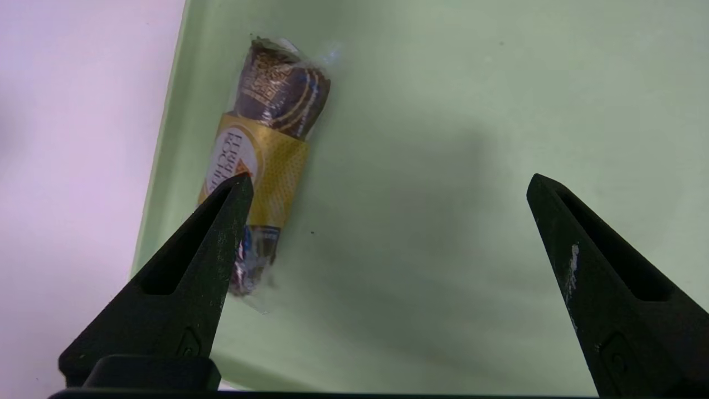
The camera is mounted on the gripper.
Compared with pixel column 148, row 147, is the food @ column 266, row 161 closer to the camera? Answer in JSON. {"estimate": true}
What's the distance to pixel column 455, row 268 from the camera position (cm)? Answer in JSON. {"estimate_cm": 17.3}
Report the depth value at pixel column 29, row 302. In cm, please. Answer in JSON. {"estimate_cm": 22.4}
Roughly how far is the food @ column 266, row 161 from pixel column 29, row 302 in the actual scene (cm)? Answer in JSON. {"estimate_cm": 19.6}
